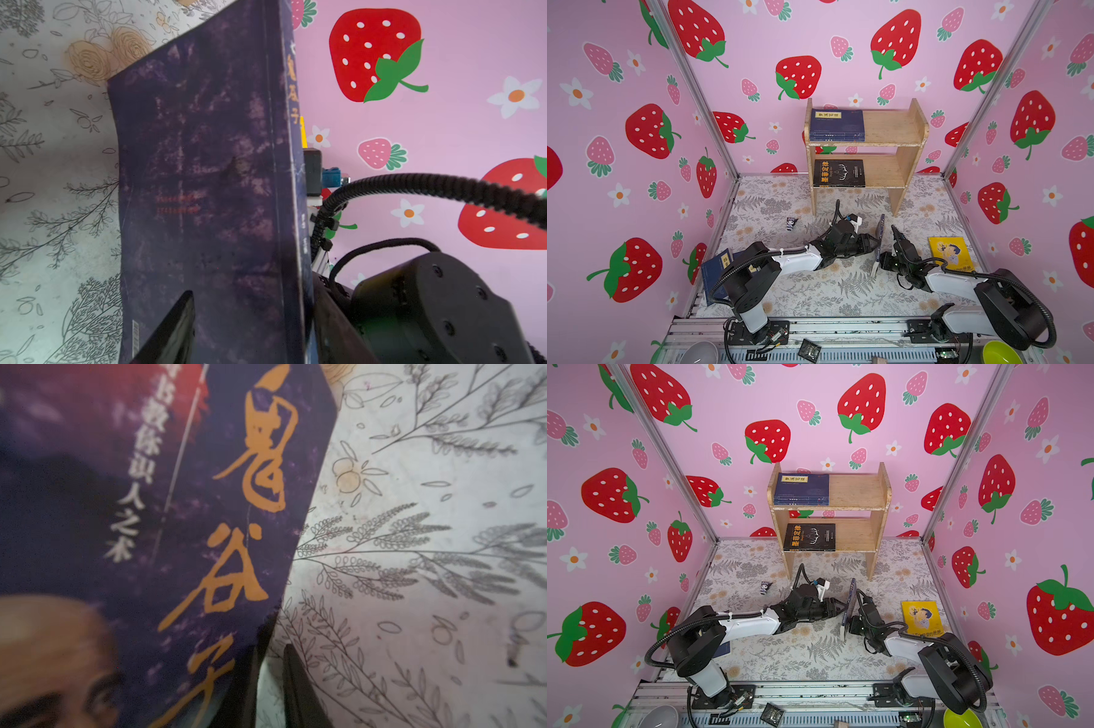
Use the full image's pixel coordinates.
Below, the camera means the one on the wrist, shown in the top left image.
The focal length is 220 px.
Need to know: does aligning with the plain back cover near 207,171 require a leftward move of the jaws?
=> yes
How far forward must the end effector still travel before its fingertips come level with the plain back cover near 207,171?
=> 40 millimeters
